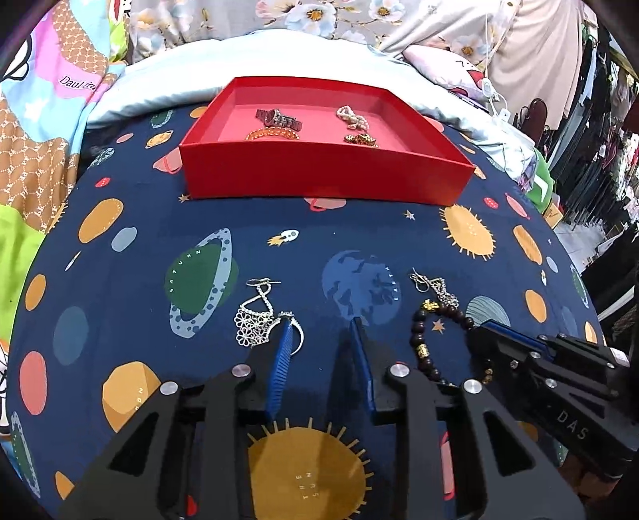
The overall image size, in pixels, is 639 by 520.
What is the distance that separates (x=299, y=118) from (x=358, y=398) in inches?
12.57

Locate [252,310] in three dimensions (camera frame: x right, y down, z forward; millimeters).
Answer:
(-37, 28, 131)

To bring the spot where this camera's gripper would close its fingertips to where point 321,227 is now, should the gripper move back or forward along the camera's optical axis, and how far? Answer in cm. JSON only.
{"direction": "forward", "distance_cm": 4.3}

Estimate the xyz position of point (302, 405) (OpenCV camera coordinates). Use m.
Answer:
(-0.008, 0.071, 0.105)

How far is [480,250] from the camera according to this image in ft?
0.62

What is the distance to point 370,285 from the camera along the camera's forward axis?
6.01 inches

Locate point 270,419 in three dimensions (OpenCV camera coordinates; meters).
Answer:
(-0.016, 0.051, 0.066)

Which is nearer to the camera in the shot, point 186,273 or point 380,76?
point 186,273

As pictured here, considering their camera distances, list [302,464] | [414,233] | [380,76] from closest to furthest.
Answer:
[302,464]
[414,233]
[380,76]

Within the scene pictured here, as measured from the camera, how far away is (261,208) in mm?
176

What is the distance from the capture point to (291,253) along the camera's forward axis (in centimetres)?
15.7

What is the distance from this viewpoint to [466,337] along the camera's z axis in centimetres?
13.9

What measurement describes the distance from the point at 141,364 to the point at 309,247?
0.13 metres

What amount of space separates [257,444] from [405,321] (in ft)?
0.36

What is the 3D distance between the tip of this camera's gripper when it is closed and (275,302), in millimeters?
28

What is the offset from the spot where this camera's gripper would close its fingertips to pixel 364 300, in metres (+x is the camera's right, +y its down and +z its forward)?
(0.027, -0.010, 0.015)

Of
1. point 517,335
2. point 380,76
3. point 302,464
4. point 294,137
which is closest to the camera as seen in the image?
point 302,464

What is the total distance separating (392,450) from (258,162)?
0.19 meters

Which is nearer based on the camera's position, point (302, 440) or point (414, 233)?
point (302, 440)

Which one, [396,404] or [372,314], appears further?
[372,314]

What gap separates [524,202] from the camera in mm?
288

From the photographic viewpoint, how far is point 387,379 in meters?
0.07

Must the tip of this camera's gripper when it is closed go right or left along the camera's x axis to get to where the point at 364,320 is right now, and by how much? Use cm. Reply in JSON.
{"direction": "right", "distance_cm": 2.6}

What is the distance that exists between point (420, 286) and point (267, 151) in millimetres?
138

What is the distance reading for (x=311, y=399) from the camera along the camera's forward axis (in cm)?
10.7

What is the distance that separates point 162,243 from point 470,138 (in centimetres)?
61.3

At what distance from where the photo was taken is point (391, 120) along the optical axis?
0.31 metres
